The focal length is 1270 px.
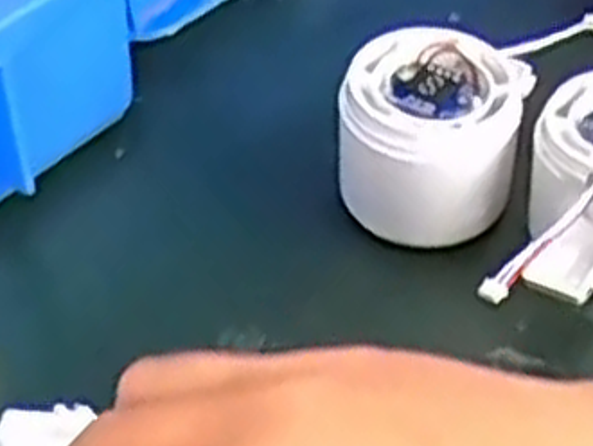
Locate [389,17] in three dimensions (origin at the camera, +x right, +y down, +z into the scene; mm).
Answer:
(39, -87, 539)

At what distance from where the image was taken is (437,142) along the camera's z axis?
39.4cm

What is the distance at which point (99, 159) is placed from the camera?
0.473 meters

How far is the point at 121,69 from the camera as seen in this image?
47.2 centimetres

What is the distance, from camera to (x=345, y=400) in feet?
0.893

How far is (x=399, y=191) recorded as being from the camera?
407mm

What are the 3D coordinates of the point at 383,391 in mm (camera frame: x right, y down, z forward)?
(19, 37, 274)

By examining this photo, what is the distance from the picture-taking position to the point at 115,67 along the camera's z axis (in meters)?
0.469

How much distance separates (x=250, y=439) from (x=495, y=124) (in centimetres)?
17.0

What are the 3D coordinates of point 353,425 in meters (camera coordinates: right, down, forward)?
(0.012, 0.043, 0.265)

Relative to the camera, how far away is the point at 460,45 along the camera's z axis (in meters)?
0.419

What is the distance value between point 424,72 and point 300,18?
5.34 inches

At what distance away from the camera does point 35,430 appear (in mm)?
361

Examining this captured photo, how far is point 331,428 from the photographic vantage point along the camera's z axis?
10.42 inches
